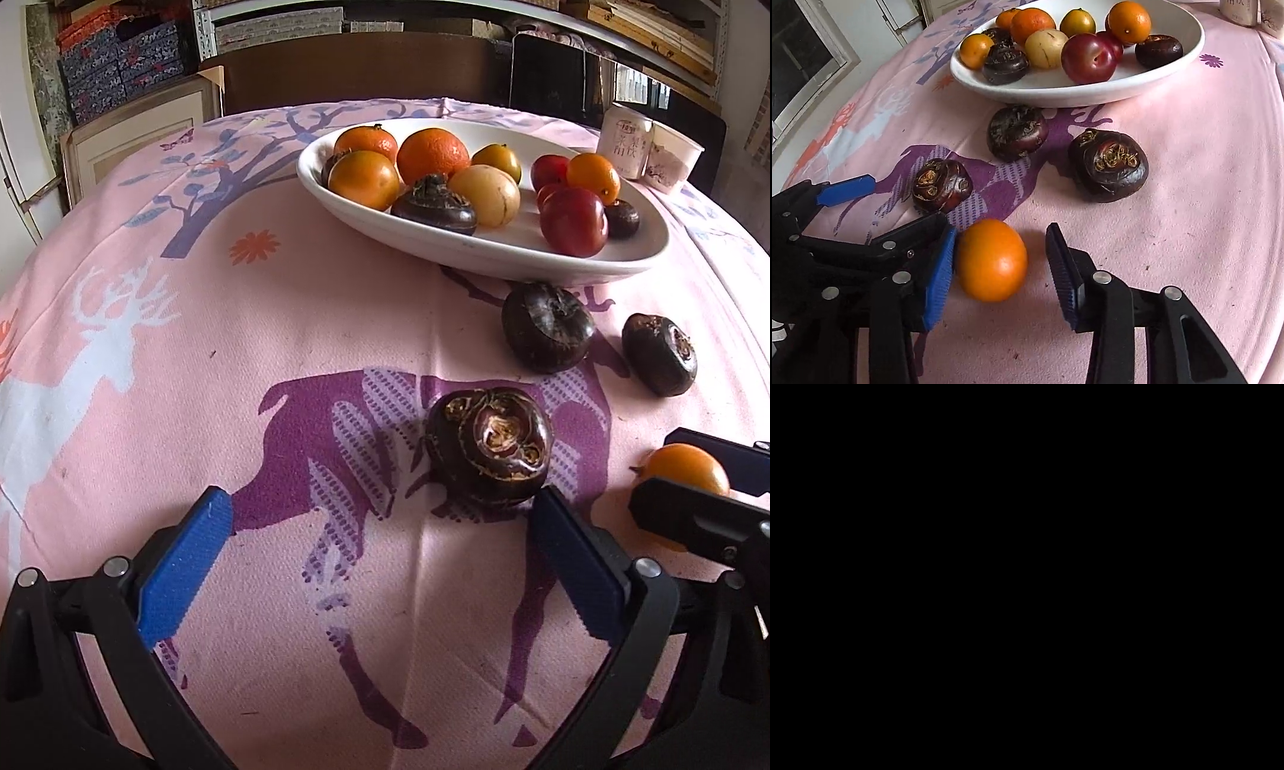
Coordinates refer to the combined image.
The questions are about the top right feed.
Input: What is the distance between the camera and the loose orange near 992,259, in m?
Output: The depth is 0.098 m.
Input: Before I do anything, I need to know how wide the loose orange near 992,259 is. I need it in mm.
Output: Looks like 31 mm.
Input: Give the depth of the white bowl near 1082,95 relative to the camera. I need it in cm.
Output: That's 13.4 cm.
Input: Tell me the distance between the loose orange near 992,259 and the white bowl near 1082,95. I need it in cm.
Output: approx 10.1 cm
